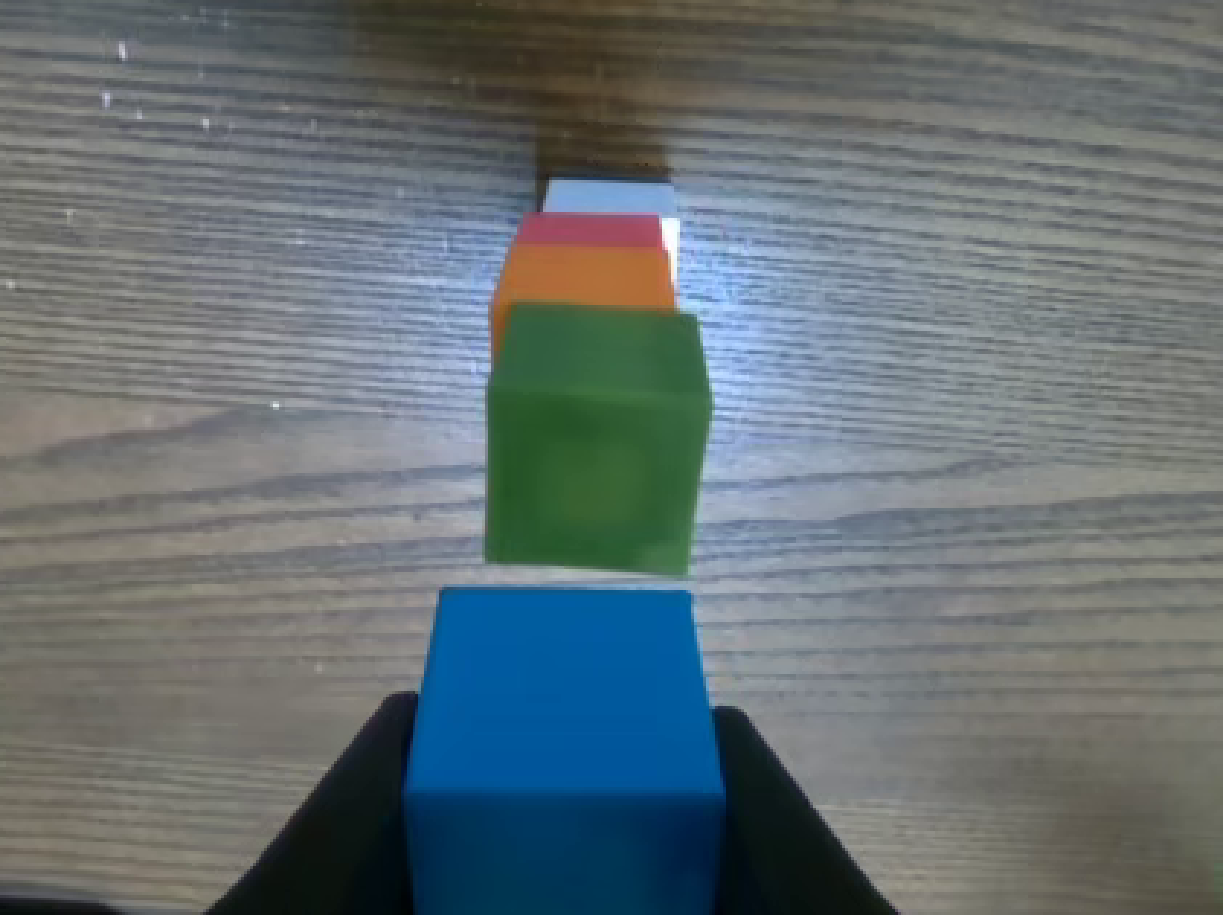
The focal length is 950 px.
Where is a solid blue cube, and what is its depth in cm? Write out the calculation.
Pixel: (567, 788)
Edges: (408, 784), (721, 784)
Apparent size = 721 - 408 = 313 px
True size ≈ 2.5 cm
Depth = focal length * true size / apparent size = 950 * 2.5 / 313 = 7.6 cm
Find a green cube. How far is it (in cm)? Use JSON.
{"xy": [599, 393], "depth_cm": 11.2}
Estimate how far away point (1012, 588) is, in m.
0.244
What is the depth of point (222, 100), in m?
0.194
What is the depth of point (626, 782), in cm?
7.9
